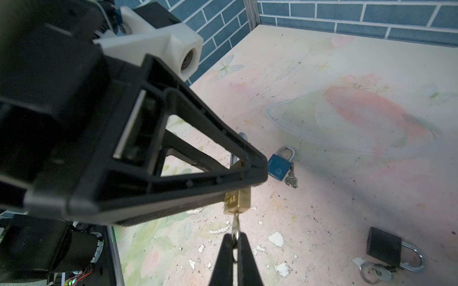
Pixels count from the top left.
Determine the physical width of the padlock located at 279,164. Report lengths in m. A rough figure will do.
Approximately 0.04 metres.

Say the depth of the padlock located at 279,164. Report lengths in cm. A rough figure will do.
It's roughly 28 centimetres from the lens.

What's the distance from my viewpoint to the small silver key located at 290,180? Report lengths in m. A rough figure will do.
About 0.28 metres from the camera.

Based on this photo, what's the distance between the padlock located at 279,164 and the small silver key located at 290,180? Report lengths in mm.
Estimated: 31 millimetres.

